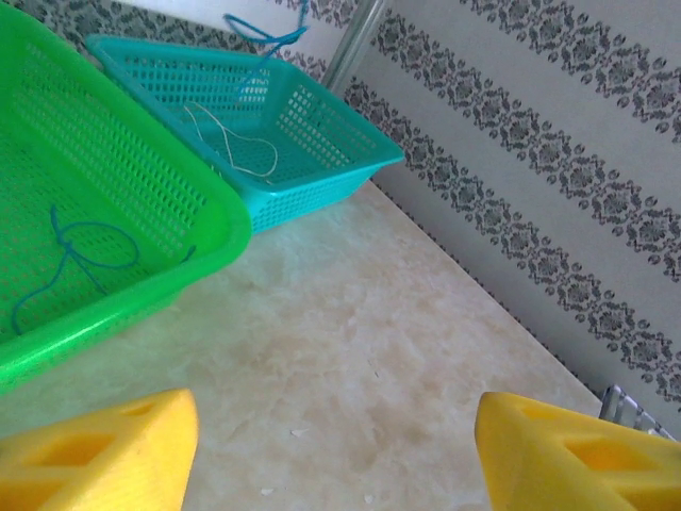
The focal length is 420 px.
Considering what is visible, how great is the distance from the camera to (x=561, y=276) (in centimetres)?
66.0

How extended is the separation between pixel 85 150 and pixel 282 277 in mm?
225

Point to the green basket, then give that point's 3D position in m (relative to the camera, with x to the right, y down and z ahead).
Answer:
(228,213), at (-0.083, -0.036, 0.332)

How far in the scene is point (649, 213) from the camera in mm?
575

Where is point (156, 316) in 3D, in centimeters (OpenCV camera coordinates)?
(-14.4, 4.7, 34.1)

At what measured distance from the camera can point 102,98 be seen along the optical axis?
36.9 centimetres

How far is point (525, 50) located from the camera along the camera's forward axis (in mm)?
635

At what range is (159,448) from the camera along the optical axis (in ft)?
0.251

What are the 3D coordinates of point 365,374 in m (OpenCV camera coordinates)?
(0.031, 0.112, 0.408)

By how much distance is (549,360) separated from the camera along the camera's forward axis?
600 millimetres

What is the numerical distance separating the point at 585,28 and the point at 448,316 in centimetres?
45.0

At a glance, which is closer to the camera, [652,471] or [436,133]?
[652,471]

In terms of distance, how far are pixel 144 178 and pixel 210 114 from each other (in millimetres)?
241

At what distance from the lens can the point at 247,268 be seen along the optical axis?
0.436 m

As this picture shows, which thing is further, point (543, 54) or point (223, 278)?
point (543, 54)

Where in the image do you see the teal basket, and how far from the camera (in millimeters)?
(341, 112), 646 millimeters

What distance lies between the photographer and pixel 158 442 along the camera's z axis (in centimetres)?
7.6

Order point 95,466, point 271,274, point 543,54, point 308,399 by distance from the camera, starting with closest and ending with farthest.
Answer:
1. point 95,466
2. point 308,399
3. point 271,274
4. point 543,54

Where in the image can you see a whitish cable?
[239, 145]

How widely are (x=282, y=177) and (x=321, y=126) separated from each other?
0.409 feet
